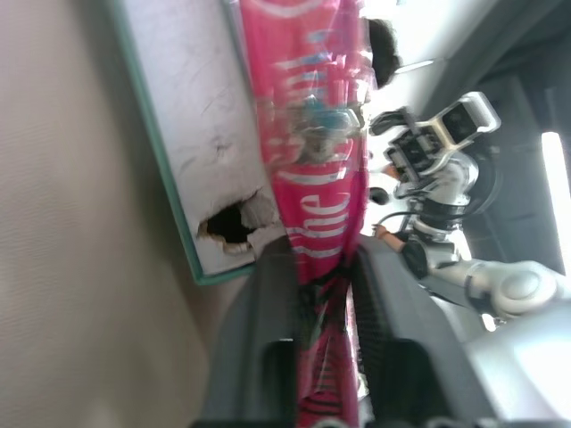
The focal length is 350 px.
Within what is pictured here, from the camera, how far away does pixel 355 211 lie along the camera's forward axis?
0.258ft

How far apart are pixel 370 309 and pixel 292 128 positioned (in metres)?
0.040

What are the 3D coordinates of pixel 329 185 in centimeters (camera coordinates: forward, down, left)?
(7.3, -0.6, -0.9)

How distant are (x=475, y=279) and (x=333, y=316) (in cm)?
36.7

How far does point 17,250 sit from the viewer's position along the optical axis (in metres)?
0.072

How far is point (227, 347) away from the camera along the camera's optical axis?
6.5 cm

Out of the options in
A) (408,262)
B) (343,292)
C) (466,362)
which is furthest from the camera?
(408,262)

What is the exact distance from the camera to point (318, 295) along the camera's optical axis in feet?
0.288

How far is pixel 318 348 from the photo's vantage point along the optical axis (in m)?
0.096

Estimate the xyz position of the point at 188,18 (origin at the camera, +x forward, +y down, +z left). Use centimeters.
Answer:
(9.5, -5.4, 2.7)

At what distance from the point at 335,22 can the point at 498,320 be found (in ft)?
1.295

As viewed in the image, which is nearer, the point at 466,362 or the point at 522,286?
the point at 466,362

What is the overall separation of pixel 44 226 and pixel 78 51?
5.2cm

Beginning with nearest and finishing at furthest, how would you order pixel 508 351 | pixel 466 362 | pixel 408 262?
pixel 466 362, pixel 508 351, pixel 408 262

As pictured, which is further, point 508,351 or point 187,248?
point 508,351

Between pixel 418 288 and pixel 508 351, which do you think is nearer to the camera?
pixel 418 288

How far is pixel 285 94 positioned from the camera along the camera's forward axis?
69 mm

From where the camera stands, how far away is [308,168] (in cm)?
7.2

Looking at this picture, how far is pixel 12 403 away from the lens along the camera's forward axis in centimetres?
6.6

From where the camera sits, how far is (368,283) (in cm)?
7.3

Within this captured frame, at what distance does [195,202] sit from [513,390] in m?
0.294

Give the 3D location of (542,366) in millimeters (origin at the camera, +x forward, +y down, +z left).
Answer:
(276, 120, -202)
